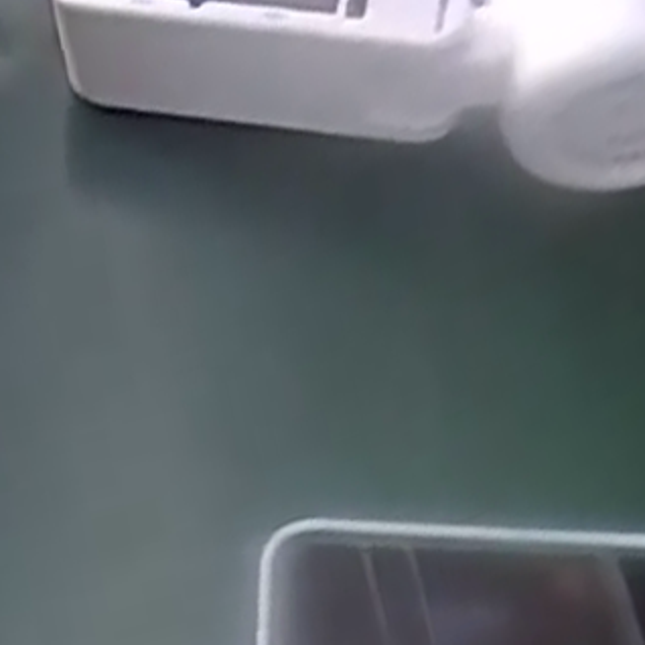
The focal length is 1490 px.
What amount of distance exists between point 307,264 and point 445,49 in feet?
0.195

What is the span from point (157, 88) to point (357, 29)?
54mm

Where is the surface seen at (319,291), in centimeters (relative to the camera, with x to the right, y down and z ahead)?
(-0.1, -0.7, 36.4)

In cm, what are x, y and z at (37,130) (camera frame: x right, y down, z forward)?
(-7.3, -4.9, 38.5)

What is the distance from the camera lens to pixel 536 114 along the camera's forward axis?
14.34 inches

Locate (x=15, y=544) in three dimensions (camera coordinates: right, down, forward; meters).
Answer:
(-0.068, 0.049, 0.322)

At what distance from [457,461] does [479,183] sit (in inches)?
3.13

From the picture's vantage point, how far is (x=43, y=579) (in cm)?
31.7

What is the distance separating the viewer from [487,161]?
1.243 ft

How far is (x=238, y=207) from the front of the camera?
0.383m

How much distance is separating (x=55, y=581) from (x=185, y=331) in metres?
0.072

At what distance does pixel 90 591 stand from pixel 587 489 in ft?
0.369

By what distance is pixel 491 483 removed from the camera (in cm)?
33.1

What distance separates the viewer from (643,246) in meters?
0.374

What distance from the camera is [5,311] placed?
0.357m

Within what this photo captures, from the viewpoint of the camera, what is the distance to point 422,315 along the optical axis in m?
0.356

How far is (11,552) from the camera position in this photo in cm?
32.2
